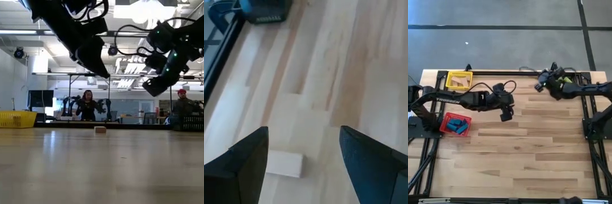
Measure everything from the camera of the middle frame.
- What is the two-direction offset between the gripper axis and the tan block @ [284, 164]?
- left: 1.8 centimetres, down: 10.4 centimetres
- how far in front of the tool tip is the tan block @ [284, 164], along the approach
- 10.5 centimetres
